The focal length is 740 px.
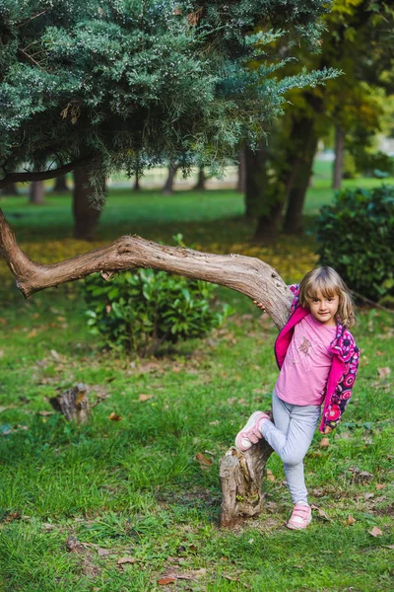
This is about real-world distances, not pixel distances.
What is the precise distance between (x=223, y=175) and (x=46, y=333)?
577 centimetres

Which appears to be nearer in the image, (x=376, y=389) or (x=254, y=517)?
(x=254, y=517)

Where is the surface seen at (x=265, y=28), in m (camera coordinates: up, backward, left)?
(1.48, -4.12, -0.38)

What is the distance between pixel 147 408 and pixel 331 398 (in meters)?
2.49

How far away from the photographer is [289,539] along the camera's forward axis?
3.88 meters

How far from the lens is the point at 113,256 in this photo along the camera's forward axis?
4.10m

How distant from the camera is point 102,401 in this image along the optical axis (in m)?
6.35

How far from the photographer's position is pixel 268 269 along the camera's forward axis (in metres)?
4.12

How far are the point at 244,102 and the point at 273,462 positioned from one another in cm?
230

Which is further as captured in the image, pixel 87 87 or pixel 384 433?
pixel 384 433

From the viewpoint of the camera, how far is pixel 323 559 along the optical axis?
3645 millimetres

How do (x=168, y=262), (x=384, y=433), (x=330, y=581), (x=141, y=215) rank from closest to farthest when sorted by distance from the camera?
1. (x=330, y=581)
2. (x=168, y=262)
3. (x=384, y=433)
4. (x=141, y=215)

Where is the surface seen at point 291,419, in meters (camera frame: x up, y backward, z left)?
(-0.66, -4.00, -0.51)

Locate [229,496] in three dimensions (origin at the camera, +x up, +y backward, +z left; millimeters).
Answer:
(-1076, -3992, -177)

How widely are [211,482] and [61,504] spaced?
0.94 metres

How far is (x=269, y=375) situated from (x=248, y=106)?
3557 millimetres

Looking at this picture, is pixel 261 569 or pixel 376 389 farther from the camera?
pixel 376 389

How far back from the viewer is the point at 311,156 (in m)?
15.6

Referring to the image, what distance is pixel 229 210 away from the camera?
26.8 m

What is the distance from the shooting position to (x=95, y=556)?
3.81 meters

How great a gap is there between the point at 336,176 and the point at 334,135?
23.6 feet

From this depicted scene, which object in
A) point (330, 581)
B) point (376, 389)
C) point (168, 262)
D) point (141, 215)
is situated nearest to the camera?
point (330, 581)

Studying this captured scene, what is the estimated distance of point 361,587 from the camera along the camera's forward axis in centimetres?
336
